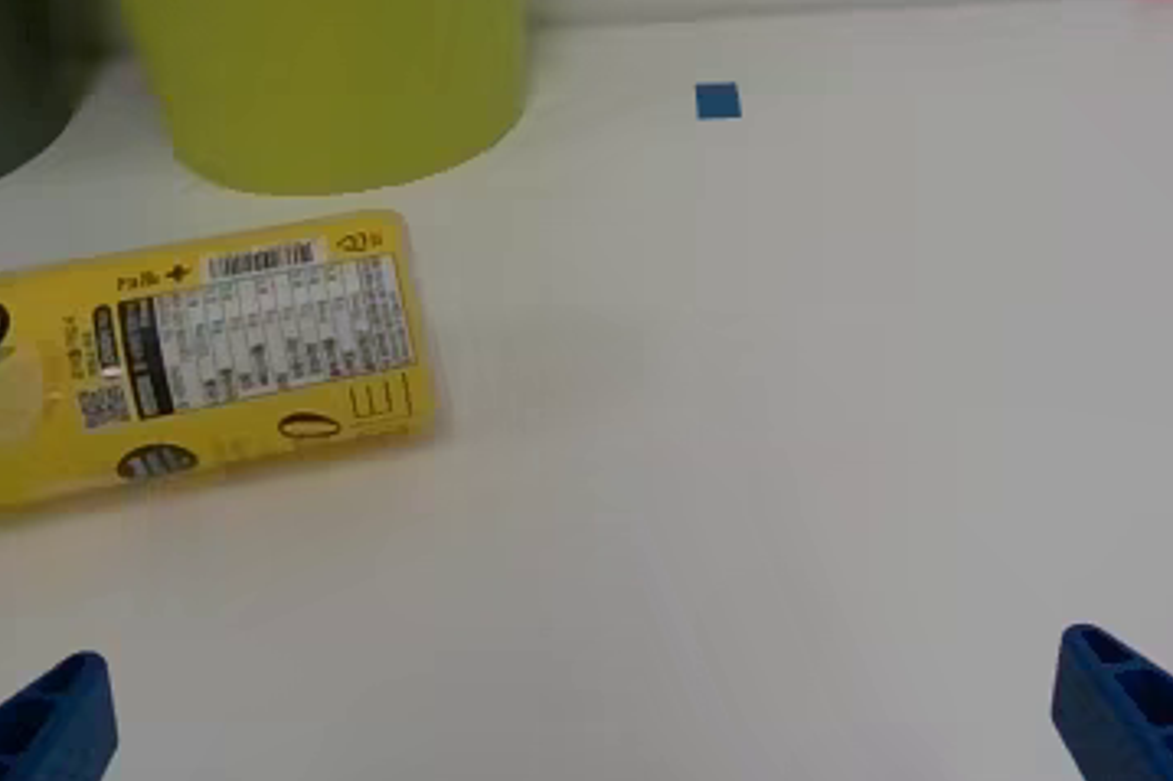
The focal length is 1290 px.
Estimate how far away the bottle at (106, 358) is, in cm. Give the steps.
Actual size ~ 5.9 cm
Edges: (89, 261), (128, 477)
Size in the image = sqrt((128 - 89)**2 + (477 - 261)**2) = 219 px
Depth = focal length * actual size / size in the image = 1290 * 5.9 / 219 = 34.8 cm
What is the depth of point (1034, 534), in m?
0.328
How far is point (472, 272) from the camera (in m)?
0.456
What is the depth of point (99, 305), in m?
0.334
